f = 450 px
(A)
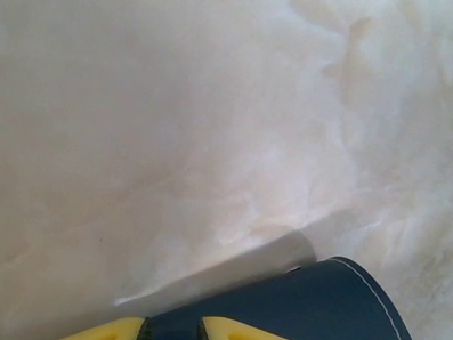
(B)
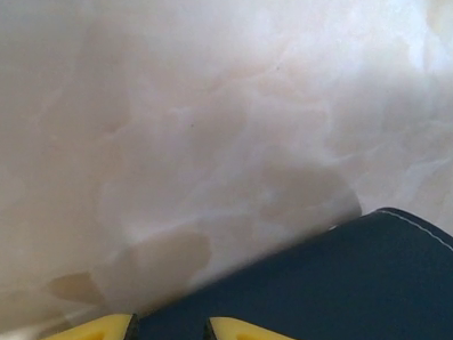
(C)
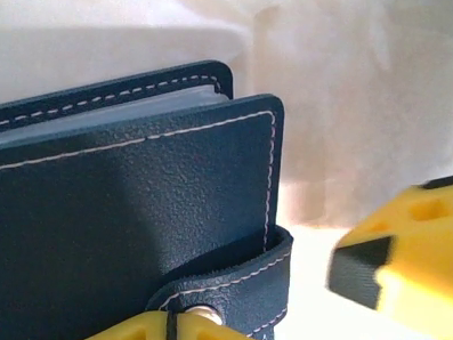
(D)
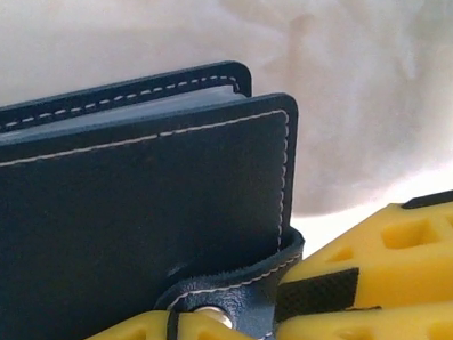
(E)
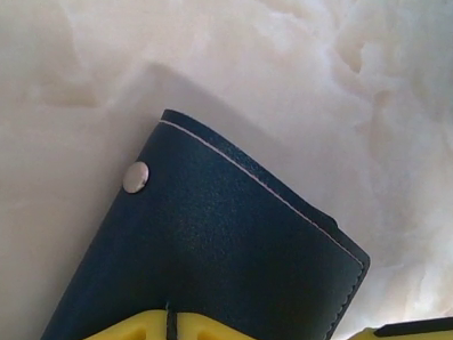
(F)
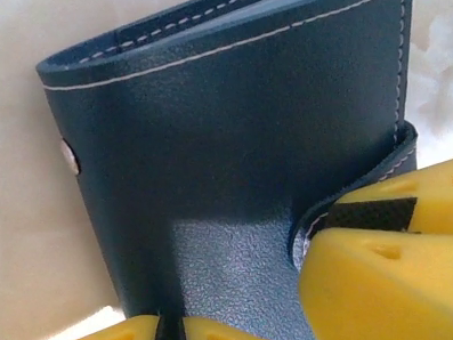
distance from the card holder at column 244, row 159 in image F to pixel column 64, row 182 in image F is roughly 3.5 centimetres
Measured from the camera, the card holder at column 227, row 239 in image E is 9.7 centimetres away.
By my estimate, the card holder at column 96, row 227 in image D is 7.5 centimetres from the camera.
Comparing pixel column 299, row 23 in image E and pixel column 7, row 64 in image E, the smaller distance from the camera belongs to pixel column 7, row 64 in image E.
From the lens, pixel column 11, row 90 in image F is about 7.4 centimetres away.
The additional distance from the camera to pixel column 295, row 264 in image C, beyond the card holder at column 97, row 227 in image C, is 6.9 centimetres.
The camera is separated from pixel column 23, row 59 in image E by 8.0 centimetres.
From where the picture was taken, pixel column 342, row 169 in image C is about 14.7 centimetres away.
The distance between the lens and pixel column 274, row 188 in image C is 10.2 centimetres.
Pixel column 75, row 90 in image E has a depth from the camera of 8.7 centimetres.
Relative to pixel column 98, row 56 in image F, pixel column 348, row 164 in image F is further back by 2.5 centimetres.
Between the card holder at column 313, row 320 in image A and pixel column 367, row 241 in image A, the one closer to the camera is the card holder at column 313, row 320 in image A.
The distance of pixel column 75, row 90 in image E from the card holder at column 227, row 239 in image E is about 4.4 centimetres.
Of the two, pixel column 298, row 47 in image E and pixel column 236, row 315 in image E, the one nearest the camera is pixel column 236, row 315 in image E.
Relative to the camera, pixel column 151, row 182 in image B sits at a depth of 9.4 centimetres.
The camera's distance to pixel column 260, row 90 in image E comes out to 11.8 centimetres.
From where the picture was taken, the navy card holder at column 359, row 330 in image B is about 10.2 centimetres away.
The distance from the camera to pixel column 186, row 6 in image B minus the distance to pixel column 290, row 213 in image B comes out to -4.1 centimetres.
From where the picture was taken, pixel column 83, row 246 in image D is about 7.5 centimetres away.
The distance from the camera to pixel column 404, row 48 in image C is 15.0 centimetres.
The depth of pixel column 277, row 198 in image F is 9.5 centimetres.
